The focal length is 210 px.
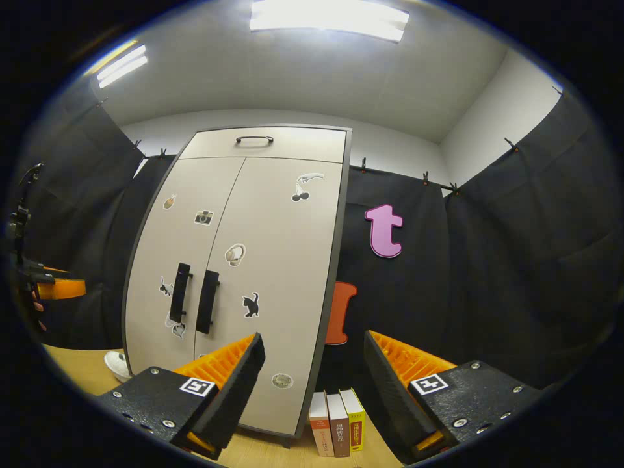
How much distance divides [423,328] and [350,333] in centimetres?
35.8

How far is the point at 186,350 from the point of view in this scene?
0.33 metres

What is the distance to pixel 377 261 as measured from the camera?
3.124ft

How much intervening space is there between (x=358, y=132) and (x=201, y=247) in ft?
7.07

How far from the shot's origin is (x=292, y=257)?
1.340 ft

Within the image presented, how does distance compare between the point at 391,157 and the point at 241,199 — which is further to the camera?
the point at 391,157

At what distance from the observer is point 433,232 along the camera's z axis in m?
0.98

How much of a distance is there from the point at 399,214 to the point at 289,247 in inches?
32.62

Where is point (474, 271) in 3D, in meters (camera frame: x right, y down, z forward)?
(0.737, 0.187, 0.722)

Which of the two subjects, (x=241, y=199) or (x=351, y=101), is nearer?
(x=241, y=199)

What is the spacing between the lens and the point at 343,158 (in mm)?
505

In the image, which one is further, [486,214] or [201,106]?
[201,106]

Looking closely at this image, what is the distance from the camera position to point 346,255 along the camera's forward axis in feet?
3.18

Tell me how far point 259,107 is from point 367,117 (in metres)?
1.29

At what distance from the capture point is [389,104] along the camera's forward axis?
174.0 cm

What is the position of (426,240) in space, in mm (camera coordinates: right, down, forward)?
(595, 33, 971)

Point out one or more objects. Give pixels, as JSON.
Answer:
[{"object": "ceiling lights", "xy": [327, 14]}]

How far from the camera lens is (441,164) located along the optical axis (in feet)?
6.09
